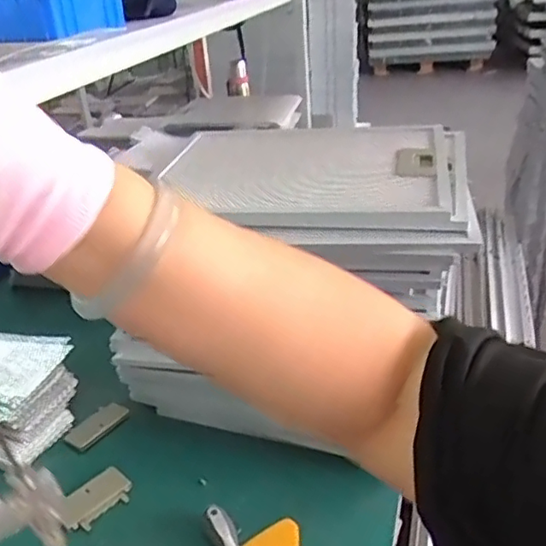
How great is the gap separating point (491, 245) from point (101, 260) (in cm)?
125.9

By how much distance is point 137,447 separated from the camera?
76.5cm

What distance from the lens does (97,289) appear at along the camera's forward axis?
27.3 cm

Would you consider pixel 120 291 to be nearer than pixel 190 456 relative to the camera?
Yes

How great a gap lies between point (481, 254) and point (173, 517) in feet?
2.92

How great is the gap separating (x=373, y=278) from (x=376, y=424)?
0.884 ft

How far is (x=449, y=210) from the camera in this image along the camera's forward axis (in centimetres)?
54.2

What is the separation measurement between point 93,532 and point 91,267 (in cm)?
49.0

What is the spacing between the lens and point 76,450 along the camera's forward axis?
2.462 ft

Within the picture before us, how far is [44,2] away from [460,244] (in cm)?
67.5

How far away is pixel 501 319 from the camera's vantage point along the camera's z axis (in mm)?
1273

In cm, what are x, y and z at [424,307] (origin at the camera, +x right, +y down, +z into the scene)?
(14.1, 3.2, 56.4)

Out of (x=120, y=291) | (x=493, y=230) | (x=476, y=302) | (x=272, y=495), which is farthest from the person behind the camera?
(x=493, y=230)

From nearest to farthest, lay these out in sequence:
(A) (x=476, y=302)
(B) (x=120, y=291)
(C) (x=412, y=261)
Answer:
(B) (x=120, y=291)
(C) (x=412, y=261)
(A) (x=476, y=302)

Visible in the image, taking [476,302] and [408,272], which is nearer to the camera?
[408,272]

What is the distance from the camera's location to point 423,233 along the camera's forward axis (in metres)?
0.54

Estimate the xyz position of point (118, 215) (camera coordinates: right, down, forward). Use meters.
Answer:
(-0.068, -0.025, 0.258)

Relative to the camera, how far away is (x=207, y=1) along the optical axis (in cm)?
124.0

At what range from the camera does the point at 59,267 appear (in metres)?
0.27

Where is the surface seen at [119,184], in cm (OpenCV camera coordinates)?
(-6.9, -4.0, 26.3)

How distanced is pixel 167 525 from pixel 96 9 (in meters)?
0.73

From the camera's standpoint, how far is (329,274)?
335 millimetres
